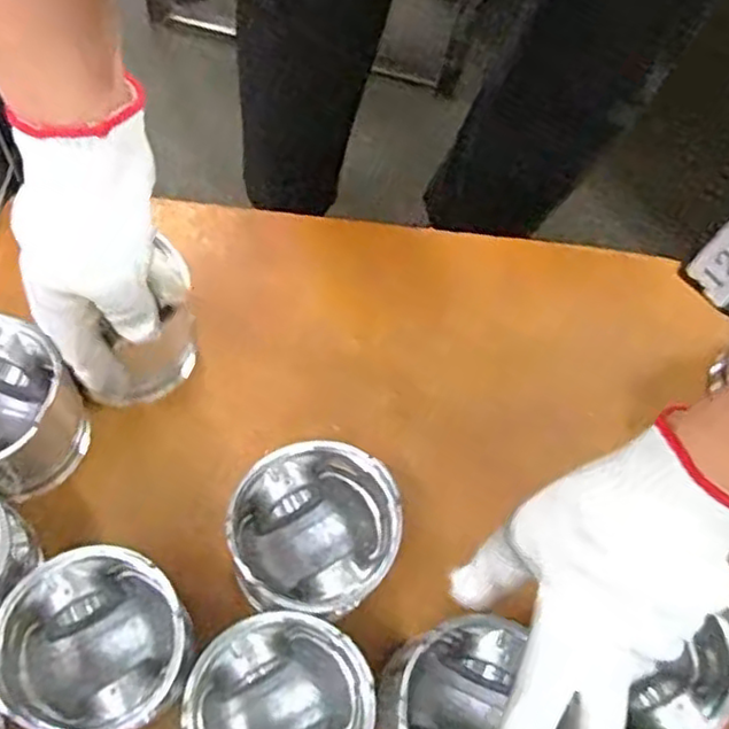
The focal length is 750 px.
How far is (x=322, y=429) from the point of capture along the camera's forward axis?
48.9cm

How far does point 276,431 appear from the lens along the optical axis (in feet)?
1.589

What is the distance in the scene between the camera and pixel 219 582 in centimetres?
43.9

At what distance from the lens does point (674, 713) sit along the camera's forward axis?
37.4 cm

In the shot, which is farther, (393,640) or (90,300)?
(393,640)

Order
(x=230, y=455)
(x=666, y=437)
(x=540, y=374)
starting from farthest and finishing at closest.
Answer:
(x=540, y=374) > (x=230, y=455) > (x=666, y=437)

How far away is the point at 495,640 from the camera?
1.237ft

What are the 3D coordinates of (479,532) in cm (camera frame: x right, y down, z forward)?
(7.1, 10.5, 46.9)

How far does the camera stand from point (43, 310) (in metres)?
0.362

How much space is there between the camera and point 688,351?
51.7cm

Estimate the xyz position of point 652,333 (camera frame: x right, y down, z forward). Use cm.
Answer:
(19.3, -2.0, 52.2)

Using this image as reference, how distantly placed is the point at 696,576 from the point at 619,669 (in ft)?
0.167

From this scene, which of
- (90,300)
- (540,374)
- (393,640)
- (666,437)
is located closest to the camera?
(666,437)

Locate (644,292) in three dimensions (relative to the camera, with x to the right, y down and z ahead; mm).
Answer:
(192, -49, 535)

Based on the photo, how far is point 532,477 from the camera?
49.0cm

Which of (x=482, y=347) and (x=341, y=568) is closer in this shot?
(x=341, y=568)

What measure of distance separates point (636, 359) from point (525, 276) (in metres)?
0.098

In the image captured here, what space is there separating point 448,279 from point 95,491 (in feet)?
0.935

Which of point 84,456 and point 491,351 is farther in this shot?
point 491,351

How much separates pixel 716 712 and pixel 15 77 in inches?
16.67

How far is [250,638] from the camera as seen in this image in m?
0.367

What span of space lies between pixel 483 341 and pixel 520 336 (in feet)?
0.084

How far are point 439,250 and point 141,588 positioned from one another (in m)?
0.316
